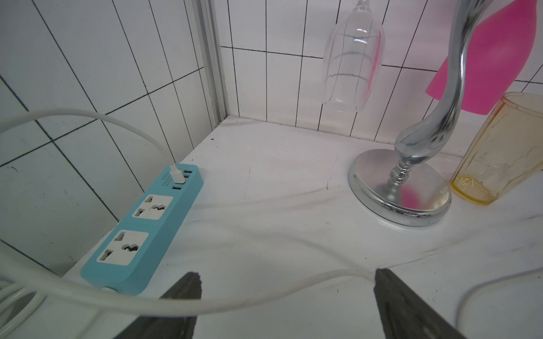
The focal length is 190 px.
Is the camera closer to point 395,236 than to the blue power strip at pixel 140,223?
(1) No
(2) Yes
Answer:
(1)
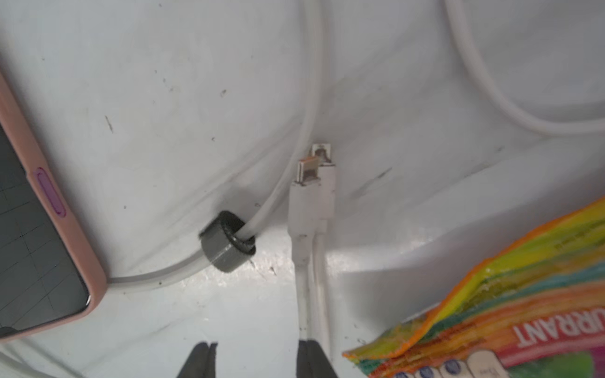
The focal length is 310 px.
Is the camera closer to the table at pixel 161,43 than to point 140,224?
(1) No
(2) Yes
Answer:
(2)
